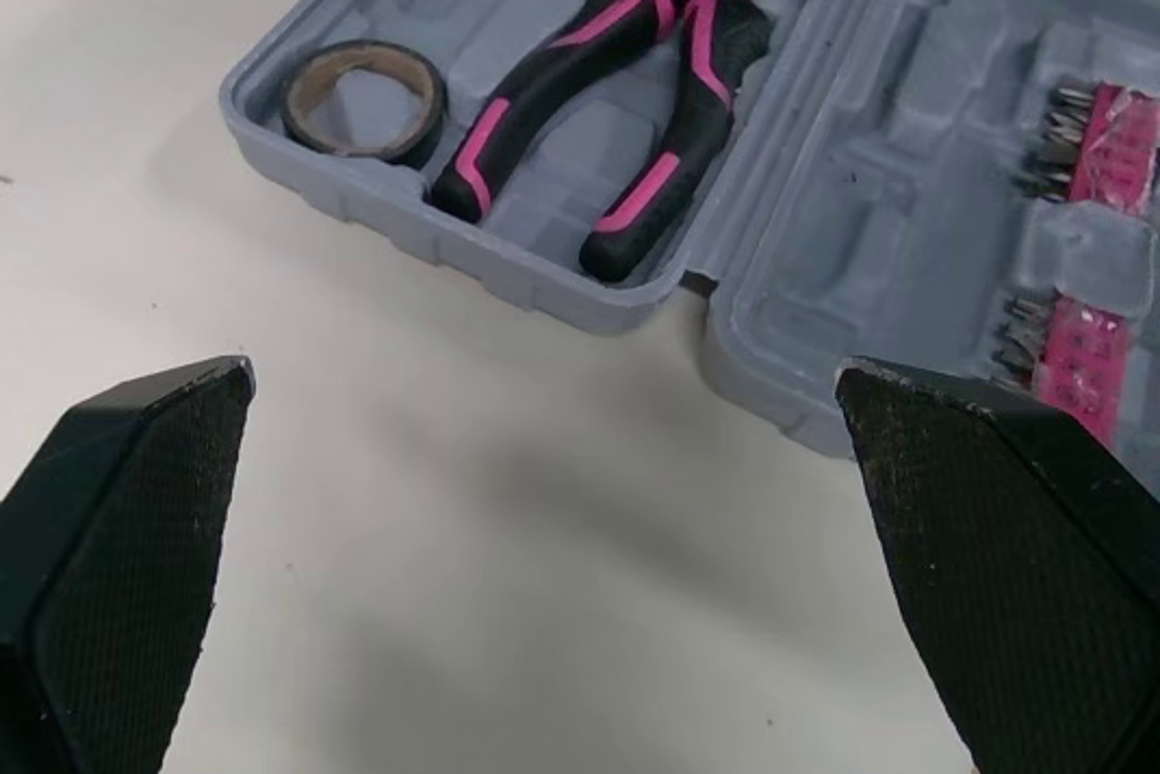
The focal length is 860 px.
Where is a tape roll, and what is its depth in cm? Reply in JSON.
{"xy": [410, 70], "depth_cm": 22.7}
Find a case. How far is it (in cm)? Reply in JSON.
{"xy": [864, 224], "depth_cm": 21.1}
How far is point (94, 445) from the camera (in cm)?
7.0
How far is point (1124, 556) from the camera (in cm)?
5.9
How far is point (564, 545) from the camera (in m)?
0.176
